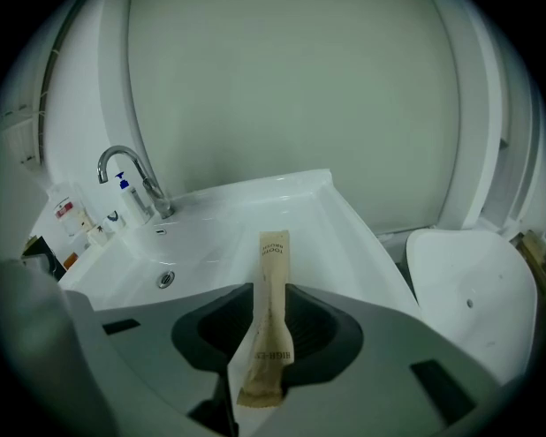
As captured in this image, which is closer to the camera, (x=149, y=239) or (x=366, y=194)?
(x=149, y=239)

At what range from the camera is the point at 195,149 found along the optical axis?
1.439ft

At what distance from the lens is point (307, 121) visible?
0.366 m

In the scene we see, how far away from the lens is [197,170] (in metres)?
0.486

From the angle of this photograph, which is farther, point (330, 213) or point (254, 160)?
point (254, 160)

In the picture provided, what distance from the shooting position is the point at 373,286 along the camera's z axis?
116 mm

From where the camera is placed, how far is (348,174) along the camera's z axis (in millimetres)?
445

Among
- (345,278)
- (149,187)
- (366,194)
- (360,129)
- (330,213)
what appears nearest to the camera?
(345,278)

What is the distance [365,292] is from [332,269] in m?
0.047

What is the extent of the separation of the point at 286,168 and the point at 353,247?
1.209 feet

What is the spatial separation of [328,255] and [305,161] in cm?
36.7

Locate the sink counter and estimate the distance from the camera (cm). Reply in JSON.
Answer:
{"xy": [343, 223], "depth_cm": 21.1}

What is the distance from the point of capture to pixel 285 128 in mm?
385

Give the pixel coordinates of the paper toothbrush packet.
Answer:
[272, 274]

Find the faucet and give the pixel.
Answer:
(148, 182)

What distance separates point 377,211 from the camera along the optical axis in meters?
0.505

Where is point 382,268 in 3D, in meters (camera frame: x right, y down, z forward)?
(0.129, 0.060, 0.126)

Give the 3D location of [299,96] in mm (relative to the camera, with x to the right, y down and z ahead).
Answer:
(82, -380, 325)

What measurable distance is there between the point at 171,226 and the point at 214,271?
18.3cm

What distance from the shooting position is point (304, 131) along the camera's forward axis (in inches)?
15.20
